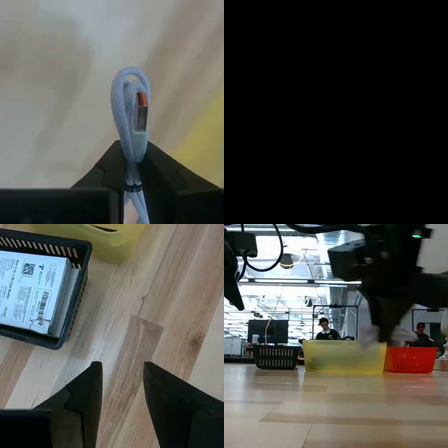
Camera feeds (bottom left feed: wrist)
What is the two-direction offset between the gripper axis and the white pack located at 18,286? Answer in millimeters.
106 millimetres to the left, then 30 millimetres up
Would the gripper still be short of the white pack located at 18,286 after advancing 180 millimetres in the direction it points? Reply YES or NO.
NO
